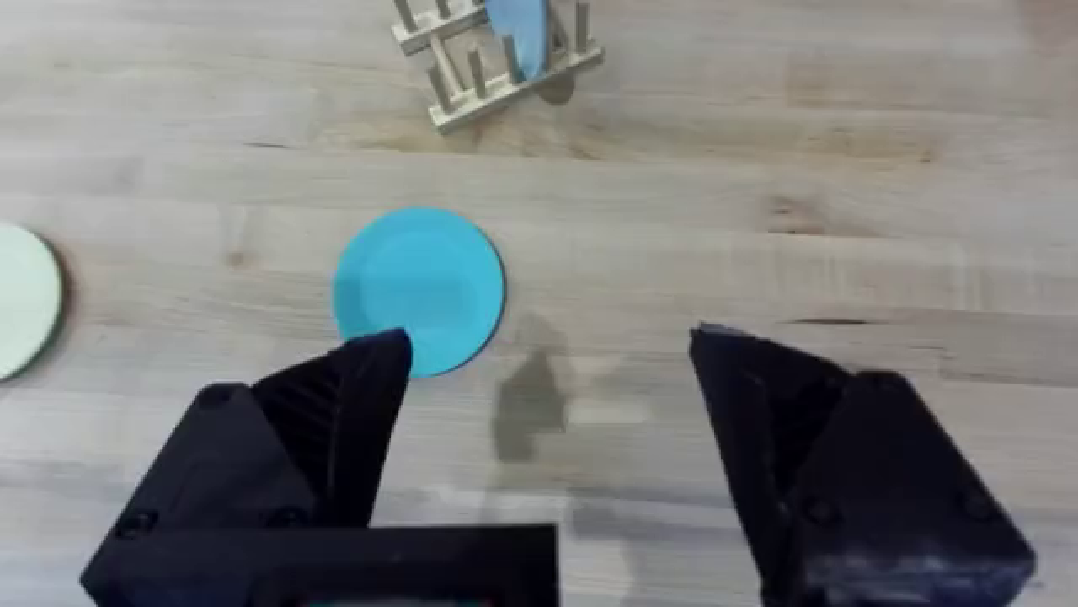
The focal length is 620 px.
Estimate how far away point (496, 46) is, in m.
0.444
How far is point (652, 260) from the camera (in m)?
0.415
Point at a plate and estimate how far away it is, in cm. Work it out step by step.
Location: (421, 277)
Opposite edges: (348, 246), (493, 328)
Size in the image = sqrt((493 - 348)^2 + (328 - 246)^2) = 167 px
True size ≈ 11.5 cm
Depth = focal length * true size / size in the image = 620 * 11.5 / 167 = 42.7 cm
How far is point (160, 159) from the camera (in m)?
0.442
